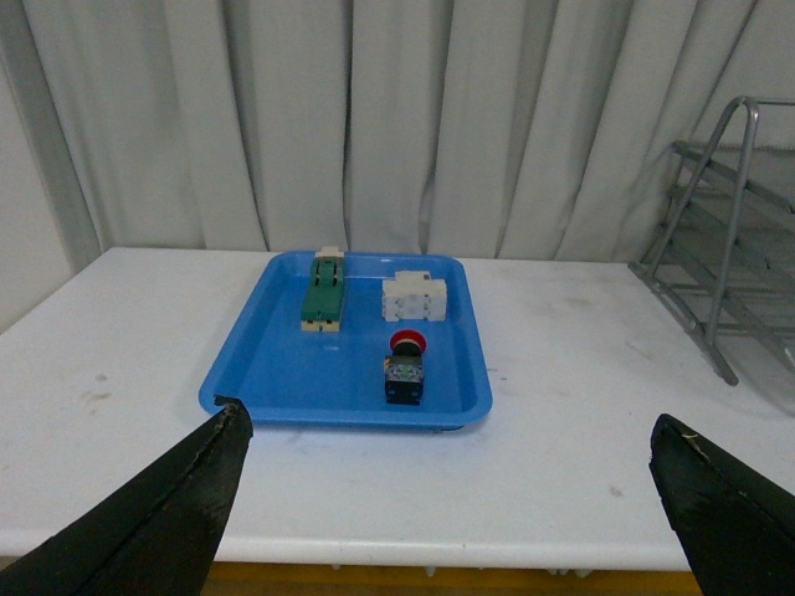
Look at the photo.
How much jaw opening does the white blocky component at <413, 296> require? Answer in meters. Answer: 0.075 m
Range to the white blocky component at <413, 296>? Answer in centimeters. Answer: 58.5 cm
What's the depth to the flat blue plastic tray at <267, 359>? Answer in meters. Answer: 0.533 m
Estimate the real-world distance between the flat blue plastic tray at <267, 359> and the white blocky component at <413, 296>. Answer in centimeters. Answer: 18.0 cm
